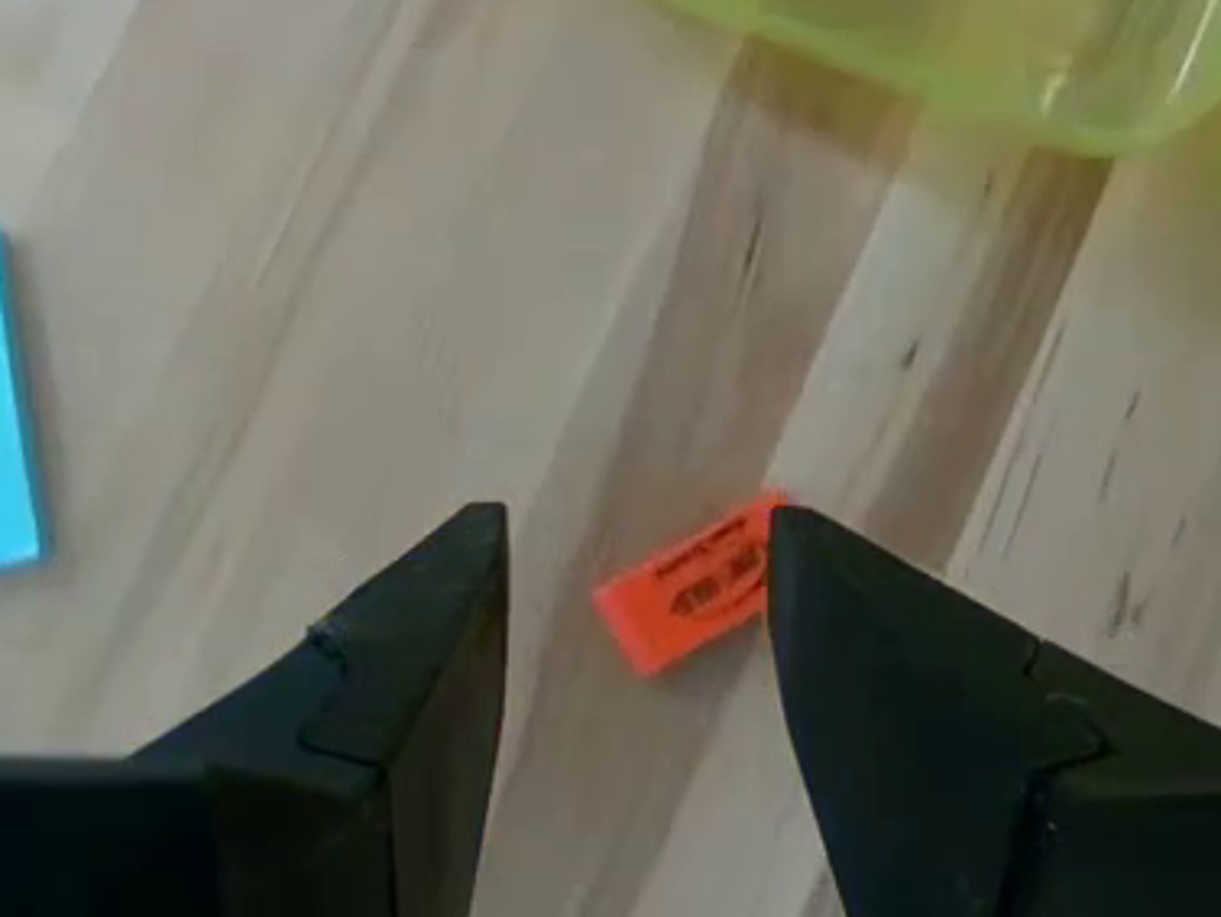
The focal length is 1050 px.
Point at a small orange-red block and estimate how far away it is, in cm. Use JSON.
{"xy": [688, 581], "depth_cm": 22.3}
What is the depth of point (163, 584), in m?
0.233
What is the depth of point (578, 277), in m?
0.239
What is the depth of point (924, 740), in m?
0.072
